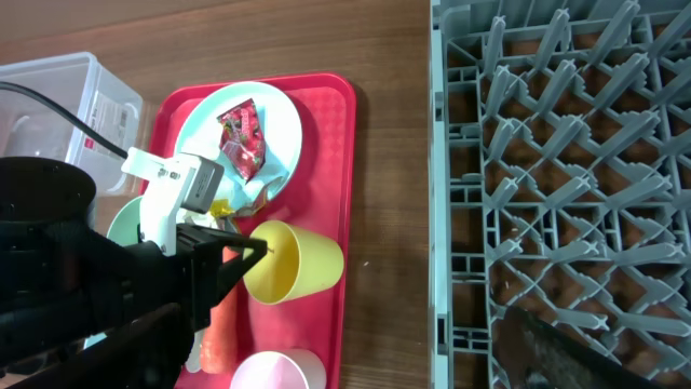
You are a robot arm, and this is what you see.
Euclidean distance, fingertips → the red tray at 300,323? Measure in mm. 314 mm
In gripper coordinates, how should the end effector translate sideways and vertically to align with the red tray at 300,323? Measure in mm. 47 mm left, then 220 mm down
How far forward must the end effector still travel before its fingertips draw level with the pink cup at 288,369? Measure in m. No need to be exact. 0.15 m
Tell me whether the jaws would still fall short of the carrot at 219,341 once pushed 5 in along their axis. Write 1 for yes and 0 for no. 1
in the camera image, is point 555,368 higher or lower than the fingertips lower
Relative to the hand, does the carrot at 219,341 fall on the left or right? left
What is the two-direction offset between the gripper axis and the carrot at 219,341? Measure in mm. 133 mm left, then 229 mm down
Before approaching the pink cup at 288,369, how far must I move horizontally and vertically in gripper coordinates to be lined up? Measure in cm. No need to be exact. 5 cm left, then 20 cm down
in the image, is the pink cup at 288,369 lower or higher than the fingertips lower
